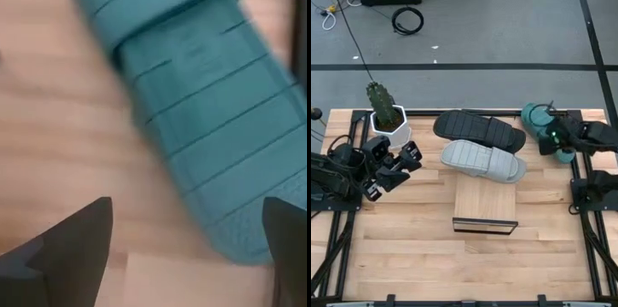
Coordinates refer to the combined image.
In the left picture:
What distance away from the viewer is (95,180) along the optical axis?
23.9cm

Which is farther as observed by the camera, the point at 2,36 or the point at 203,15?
the point at 2,36

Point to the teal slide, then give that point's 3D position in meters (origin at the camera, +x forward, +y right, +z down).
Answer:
(226,127), at (0.185, 0.046, -0.017)

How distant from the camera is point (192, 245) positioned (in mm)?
233

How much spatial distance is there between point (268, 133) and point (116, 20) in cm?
12.0

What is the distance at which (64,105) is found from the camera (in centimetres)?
24.7

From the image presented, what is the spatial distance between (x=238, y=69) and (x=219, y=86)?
17 mm

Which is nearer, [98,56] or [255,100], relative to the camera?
[255,100]

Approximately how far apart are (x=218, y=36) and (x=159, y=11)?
0.133 ft

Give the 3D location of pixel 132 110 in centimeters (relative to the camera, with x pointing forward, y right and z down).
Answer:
(24.6, -1.7, -3.5)

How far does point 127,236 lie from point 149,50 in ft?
0.458

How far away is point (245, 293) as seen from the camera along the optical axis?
0.749ft

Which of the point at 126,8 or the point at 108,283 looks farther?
the point at 108,283

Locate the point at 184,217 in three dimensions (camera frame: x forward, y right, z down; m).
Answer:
(0.236, 0.025, 0.051)

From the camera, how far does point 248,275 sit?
23.0 centimetres

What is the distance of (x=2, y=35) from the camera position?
0.833 feet

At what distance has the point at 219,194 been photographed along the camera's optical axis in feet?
0.602

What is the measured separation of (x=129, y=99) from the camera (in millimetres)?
247
